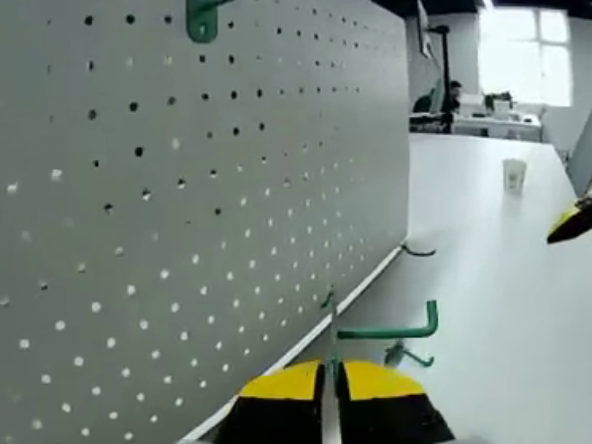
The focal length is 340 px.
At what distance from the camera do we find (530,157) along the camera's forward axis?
3.827 feet

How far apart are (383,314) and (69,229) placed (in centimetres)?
34.5

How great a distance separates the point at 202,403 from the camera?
243 millimetres

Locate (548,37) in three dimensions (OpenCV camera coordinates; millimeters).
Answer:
(4057, -3002, 3682)

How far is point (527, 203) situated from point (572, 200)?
6.35 inches

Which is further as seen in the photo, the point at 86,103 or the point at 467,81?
the point at 467,81

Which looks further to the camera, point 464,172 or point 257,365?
point 464,172

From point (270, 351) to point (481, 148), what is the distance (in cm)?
150.6

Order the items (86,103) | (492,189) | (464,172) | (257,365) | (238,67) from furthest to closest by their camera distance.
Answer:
(464,172) > (492,189) > (257,365) > (238,67) > (86,103)

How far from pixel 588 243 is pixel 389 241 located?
0.405 m

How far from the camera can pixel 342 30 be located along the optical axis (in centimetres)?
30.6

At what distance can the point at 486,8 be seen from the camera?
13.153 feet

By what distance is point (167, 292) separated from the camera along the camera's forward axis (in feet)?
0.678

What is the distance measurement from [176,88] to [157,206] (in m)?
0.073

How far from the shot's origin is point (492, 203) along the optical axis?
69.4cm

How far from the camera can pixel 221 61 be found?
0.673ft

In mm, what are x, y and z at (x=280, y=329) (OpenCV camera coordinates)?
(-16, 103, 312)

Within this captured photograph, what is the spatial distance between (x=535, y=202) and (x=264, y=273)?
74.0 centimetres

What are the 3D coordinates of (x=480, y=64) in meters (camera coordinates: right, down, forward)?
(2.922, -2.533, 4.370)

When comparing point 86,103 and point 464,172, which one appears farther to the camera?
point 464,172

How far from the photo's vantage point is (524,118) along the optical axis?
297.0 centimetres

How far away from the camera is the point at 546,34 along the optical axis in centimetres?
367.7

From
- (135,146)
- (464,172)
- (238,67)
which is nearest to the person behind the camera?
(135,146)
